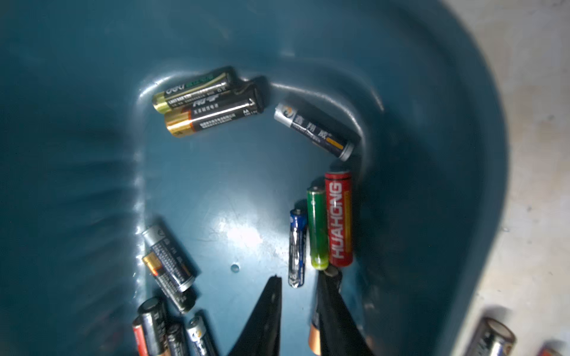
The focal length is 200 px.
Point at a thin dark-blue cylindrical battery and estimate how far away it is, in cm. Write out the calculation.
Location: (297, 248)
Endpoints: (296, 287), (298, 209)
Size in the image = sqrt((298 - 296)^2 + (287 - 209)^2) = 78 px
Physical size: about 4.5 cm
Distance from the camera = focal length * physical size / size in the image = 200 * 4.5 / 78 = 11.5 cm
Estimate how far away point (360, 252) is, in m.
0.11
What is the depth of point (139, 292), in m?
0.13
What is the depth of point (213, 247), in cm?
12.5
